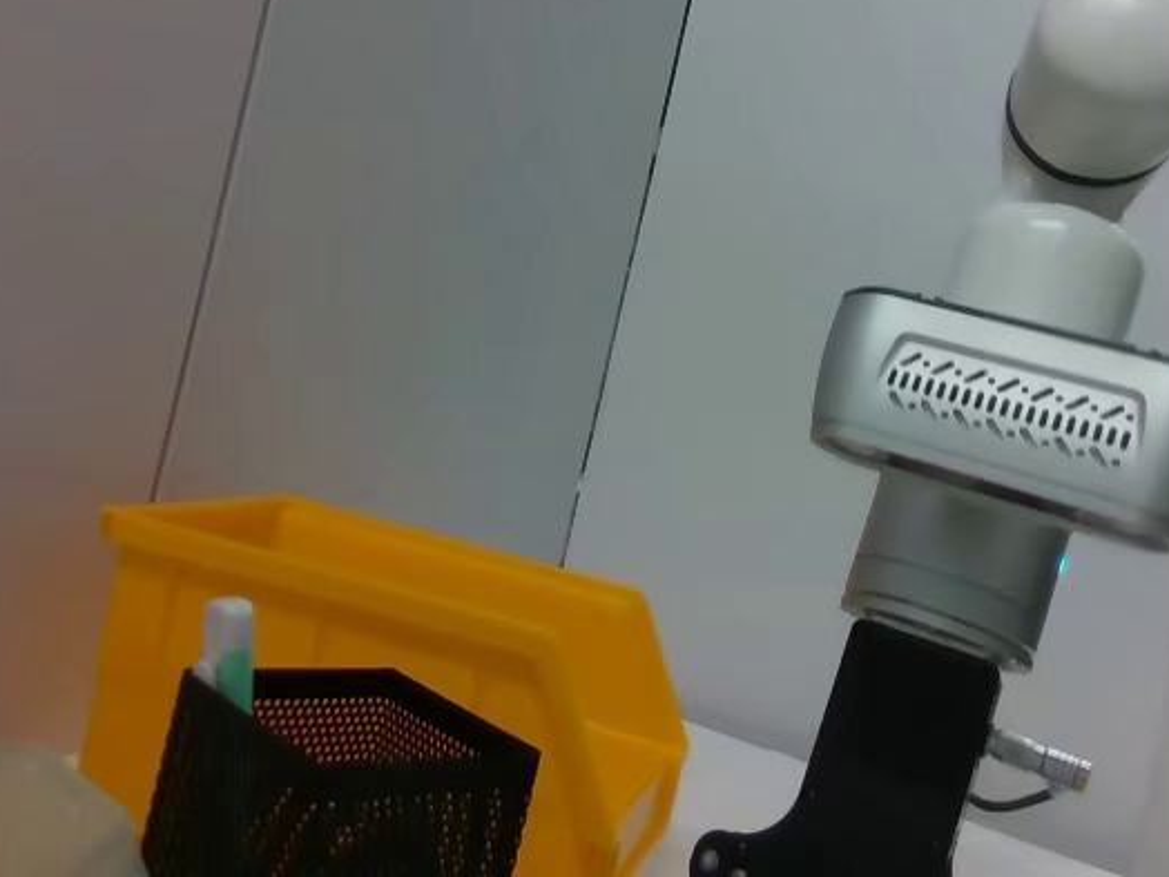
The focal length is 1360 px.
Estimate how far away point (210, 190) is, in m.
0.595
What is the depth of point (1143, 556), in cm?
80.8
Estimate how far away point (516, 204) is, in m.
0.810
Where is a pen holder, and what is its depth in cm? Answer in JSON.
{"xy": [355, 775], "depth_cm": 31.9}
